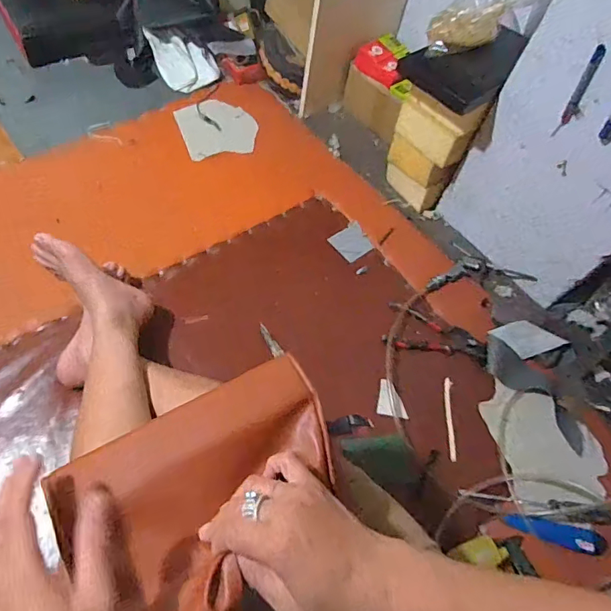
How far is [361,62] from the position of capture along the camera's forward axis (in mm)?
1108

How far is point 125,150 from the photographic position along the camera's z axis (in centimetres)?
109.1

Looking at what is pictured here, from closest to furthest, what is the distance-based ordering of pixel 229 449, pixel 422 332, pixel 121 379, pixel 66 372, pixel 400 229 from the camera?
pixel 229 449
pixel 121 379
pixel 66 372
pixel 422 332
pixel 400 229

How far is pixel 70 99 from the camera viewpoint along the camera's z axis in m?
1.130

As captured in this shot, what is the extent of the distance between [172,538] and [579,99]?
0.816 meters

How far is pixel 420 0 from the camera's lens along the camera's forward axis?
103.8 centimetres

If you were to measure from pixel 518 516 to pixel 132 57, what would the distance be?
139.6cm

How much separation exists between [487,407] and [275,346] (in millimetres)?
395

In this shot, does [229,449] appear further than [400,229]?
No

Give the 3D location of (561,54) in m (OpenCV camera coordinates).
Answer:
(0.394, -0.393, 0.722)

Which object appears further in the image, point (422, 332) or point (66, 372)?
point (422, 332)

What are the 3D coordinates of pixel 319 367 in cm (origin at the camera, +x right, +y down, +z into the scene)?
(2.0, 11.4, 91.6)

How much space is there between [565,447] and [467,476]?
188mm

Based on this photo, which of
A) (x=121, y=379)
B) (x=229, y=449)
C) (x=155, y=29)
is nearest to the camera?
(x=229, y=449)

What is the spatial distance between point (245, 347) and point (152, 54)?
3.033 feet

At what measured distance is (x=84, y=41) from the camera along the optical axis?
1.187 metres

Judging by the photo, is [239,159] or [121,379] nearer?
[121,379]

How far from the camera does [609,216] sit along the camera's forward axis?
81.6 cm

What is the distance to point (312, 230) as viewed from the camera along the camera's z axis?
1.049 metres

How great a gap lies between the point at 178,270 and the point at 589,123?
0.782 meters

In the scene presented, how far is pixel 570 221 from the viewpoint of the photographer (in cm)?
87.7

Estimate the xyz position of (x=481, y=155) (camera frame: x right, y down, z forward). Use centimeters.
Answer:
(34.6, -30.2, 93.5)

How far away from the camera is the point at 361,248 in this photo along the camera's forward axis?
104.2 cm
